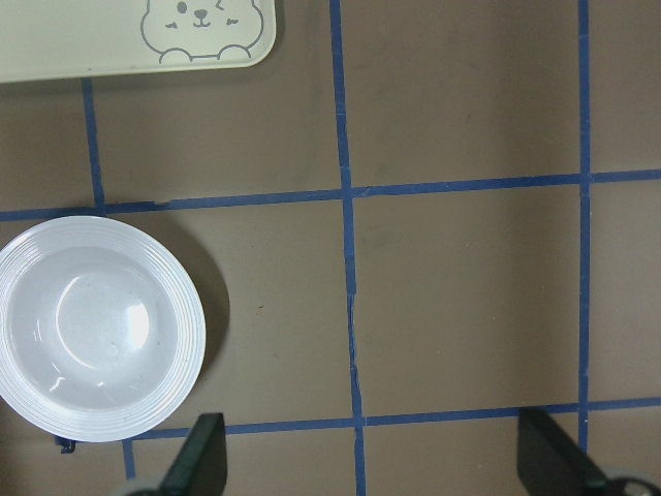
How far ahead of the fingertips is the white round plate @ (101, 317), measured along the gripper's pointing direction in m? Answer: Around 0.33 meters forward.
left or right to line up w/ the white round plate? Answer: Going by the photo, left.
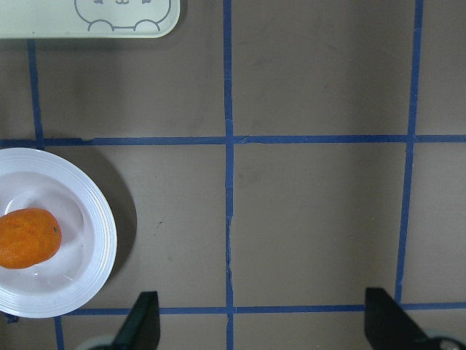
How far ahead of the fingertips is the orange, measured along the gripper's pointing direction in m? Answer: Around 0.23 meters forward.
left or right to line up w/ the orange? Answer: Going by the photo, left.
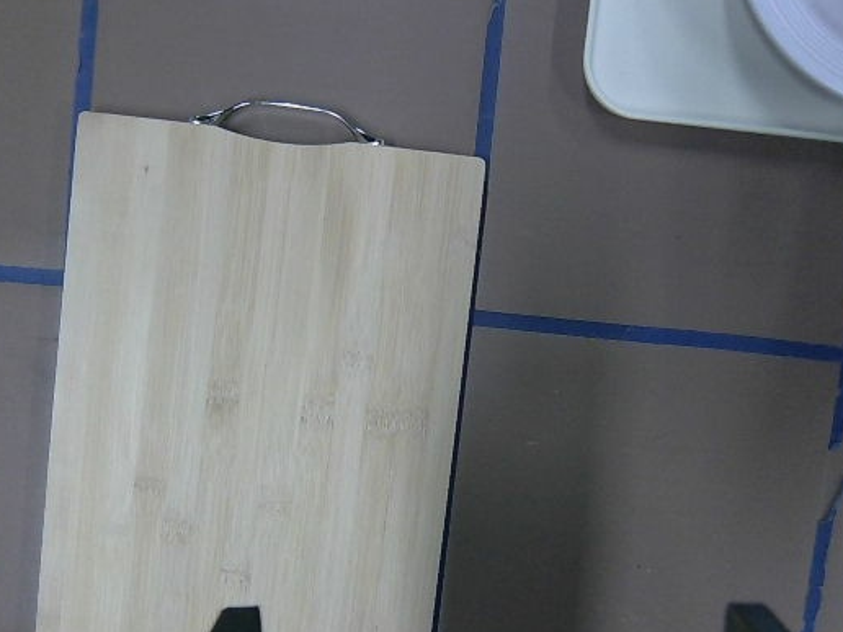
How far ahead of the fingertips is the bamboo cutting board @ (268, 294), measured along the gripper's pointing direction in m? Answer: Around 0.30 meters forward.
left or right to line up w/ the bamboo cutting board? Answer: Going by the photo, left.
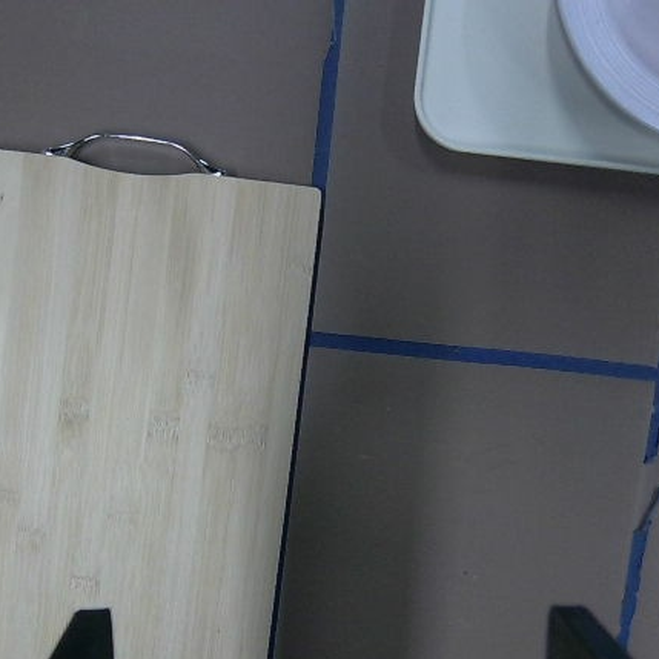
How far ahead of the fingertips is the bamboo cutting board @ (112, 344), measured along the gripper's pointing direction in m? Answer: Around 0.30 meters forward.
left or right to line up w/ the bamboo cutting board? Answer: Going by the photo, left.
